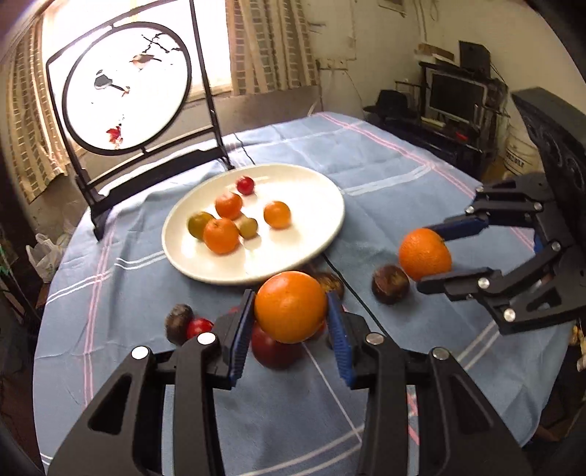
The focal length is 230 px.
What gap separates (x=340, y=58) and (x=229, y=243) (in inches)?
52.43

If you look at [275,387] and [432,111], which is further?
[432,111]

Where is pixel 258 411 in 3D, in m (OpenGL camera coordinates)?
(-0.025, -0.139, -0.145)

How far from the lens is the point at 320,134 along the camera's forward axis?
1.913ft

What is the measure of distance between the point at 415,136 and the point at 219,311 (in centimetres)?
118.8

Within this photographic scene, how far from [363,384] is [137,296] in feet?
0.946

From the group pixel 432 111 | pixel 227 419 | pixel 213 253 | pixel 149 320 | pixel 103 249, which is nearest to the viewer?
pixel 227 419

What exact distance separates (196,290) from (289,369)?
142 millimetres

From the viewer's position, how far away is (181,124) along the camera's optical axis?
925 mm

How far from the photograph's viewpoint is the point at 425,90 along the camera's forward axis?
3.503 ft

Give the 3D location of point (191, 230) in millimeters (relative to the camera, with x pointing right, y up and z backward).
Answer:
(-132, 14, -283)

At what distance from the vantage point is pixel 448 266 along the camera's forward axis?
0.419 feet

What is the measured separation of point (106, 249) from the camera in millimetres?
321

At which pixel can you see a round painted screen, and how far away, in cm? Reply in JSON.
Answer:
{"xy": [126, 88], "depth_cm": 28.1}

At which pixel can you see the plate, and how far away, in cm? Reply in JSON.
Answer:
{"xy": [326, 193], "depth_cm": 32.1}

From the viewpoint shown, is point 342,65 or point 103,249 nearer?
point 103,249

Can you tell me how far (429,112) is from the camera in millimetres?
1162

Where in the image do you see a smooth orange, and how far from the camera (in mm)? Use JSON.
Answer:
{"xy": [288, 315], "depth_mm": 99}

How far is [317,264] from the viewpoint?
0.845 ft

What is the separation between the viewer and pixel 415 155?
0.422 meters
